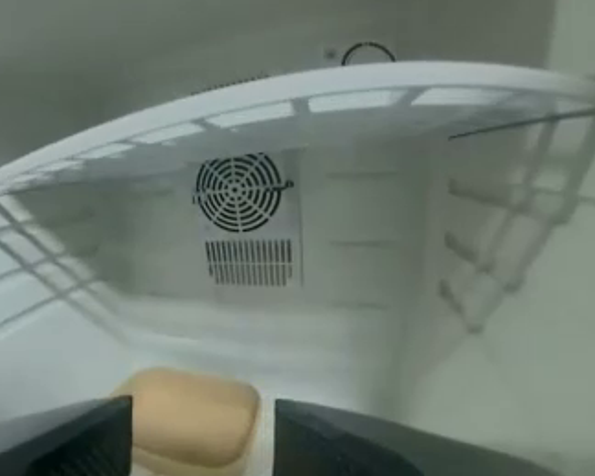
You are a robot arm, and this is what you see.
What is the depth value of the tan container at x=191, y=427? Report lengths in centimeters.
22.2
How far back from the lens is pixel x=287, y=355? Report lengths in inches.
11.8
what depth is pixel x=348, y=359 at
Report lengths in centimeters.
29.2
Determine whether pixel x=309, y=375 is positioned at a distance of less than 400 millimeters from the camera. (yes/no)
yes
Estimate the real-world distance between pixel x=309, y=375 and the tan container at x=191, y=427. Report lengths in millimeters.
143
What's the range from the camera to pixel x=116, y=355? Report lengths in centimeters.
28.3
